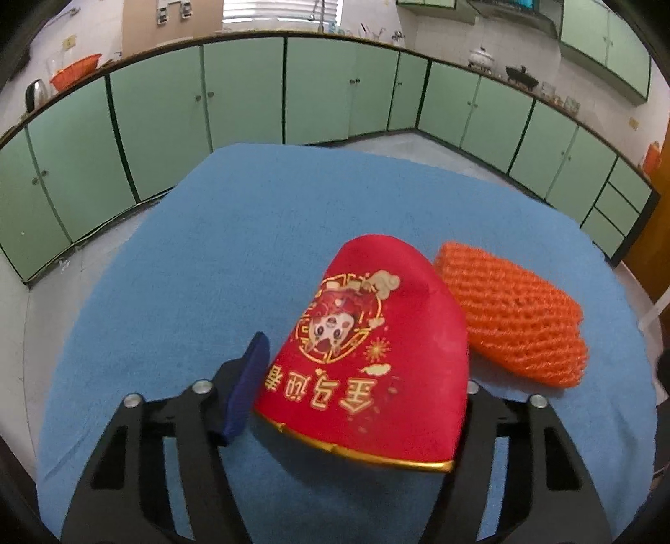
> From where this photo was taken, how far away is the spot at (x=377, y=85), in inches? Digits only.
56.3
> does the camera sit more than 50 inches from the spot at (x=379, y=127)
Yep
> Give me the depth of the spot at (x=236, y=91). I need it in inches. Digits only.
37.2
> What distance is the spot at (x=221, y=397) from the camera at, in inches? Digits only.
2.8
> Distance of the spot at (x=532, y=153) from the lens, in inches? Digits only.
52.6
